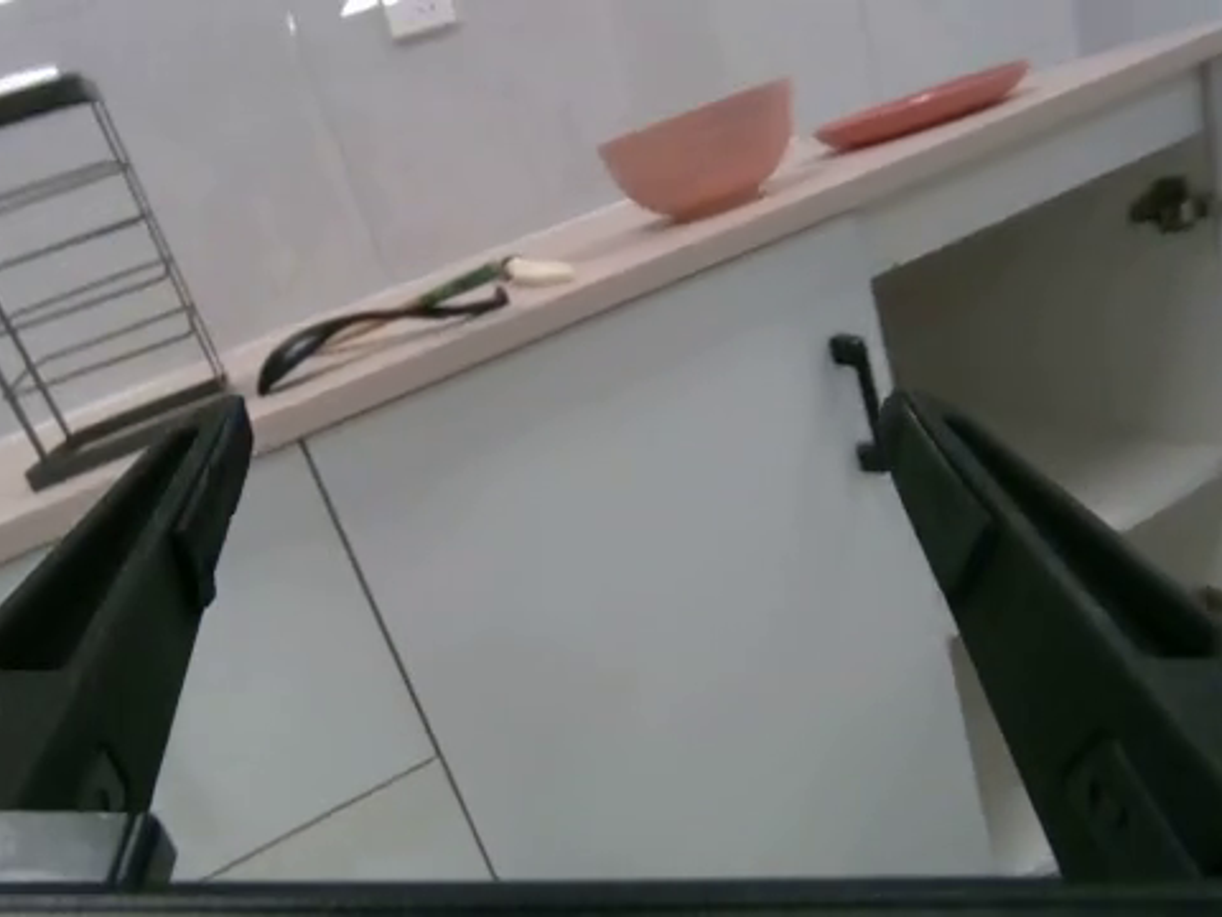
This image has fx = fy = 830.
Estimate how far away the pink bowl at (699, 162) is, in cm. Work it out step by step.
Physical size ≈ 12.5 cm
Edges: (624, 191), (791, 129)
Size in the image = √((791 − 624)² + (191 − 129)²) = 178 px
Distance = focal length × physical size / size in the image = 830 × 12.5 / 178 = 58.3 cm
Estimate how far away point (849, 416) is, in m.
0.581
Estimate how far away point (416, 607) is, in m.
0.497
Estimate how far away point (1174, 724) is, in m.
0.071
